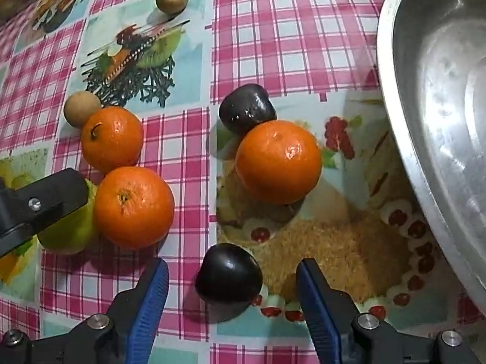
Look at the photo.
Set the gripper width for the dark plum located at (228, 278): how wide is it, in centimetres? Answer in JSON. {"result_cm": 2.7}
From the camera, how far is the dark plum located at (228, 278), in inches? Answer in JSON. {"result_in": 4.6}
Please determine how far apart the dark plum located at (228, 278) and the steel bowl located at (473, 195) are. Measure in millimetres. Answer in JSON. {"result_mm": 126}
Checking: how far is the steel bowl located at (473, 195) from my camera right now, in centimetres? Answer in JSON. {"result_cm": 11.1}
